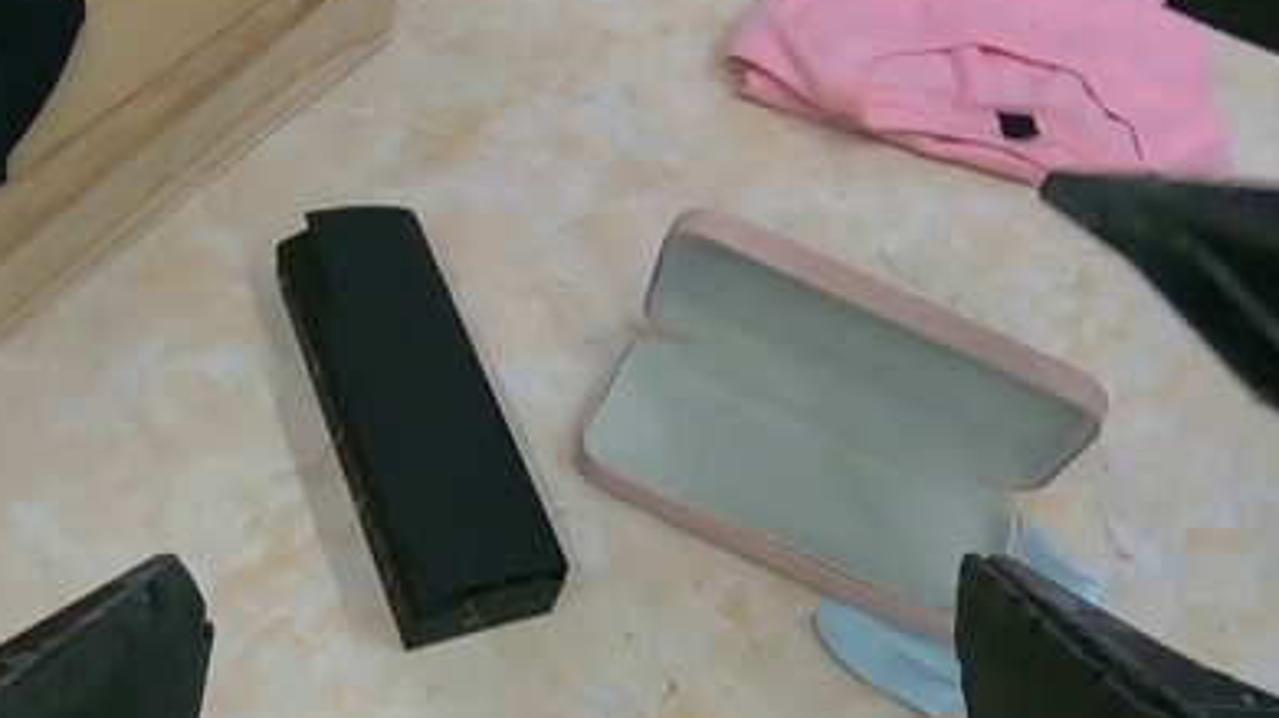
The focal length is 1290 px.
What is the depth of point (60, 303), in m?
0.471
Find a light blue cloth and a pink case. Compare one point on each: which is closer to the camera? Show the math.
Light blue cloth: at (896, 660), depth ≈ 45.2 cm
Pink case: at (808, 414), depth ≈ 50.2 cm
Depths: 45.2 < 50.2
Closer: light blue cloth
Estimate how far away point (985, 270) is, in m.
0.569
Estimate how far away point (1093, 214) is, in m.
0.304
